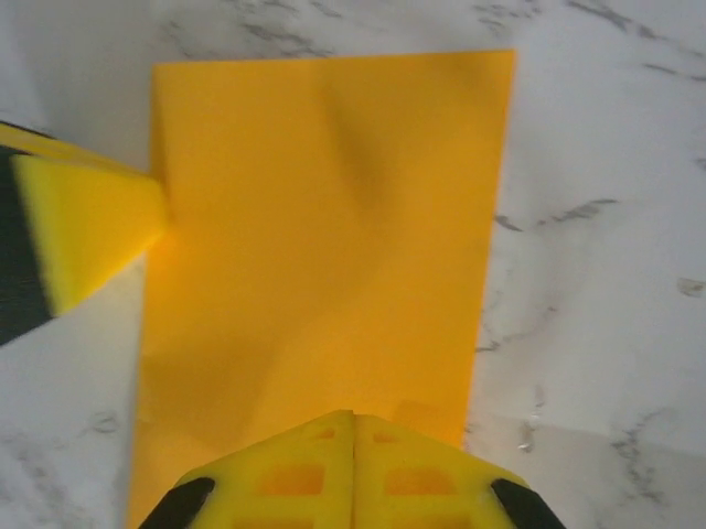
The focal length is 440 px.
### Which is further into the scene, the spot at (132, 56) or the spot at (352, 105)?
spot at (132, 56)

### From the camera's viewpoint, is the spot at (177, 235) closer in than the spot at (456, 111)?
no

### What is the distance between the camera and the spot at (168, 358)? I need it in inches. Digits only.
5.1

